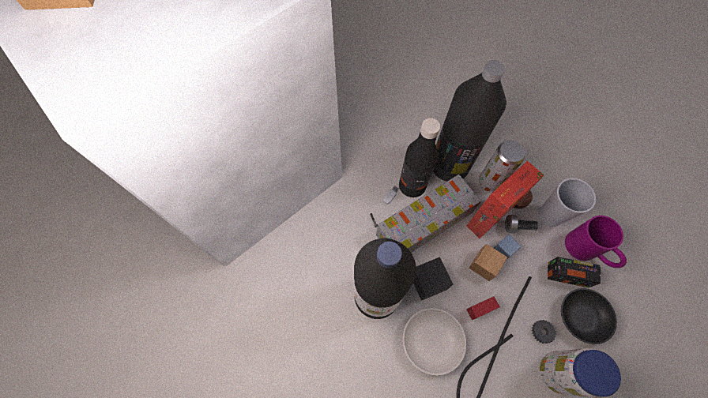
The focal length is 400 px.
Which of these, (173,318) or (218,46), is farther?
(173,318)

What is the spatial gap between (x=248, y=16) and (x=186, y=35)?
0.216ft

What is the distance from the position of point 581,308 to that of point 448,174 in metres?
0.360

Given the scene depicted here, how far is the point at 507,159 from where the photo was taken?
74.8 cm

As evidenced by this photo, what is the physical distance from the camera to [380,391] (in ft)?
2.354

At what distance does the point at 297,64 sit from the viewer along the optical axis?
502mm

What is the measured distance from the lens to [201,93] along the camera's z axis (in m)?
0.429

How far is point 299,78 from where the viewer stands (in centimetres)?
52.5

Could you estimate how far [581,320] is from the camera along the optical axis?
2.495ft

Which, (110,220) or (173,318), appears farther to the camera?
(110,220)

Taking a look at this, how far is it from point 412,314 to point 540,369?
24.3 centimetres

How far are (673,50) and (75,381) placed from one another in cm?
151.8

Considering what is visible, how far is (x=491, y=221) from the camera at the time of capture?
74.2 centimetres

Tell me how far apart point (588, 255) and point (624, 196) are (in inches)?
7.58

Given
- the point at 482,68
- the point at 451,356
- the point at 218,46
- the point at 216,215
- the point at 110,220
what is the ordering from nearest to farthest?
the point at 218,46, the point at 216,215, the point at 451,356, the point at 110,220, the point at 482,68

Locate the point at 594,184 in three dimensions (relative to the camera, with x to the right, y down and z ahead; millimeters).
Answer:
(522, -32, 875)

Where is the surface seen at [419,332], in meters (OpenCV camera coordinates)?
(0.122, 0.250, 0.752)

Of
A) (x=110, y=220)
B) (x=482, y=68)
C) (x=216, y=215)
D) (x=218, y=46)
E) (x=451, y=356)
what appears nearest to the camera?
(x=218, y=46)

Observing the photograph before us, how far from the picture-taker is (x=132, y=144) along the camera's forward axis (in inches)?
16.36

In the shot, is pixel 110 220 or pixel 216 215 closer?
pixel 216 215

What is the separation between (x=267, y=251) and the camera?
0.818m

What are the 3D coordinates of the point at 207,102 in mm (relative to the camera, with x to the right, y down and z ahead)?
(-162, -107, 445)

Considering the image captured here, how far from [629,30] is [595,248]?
26.26 inches
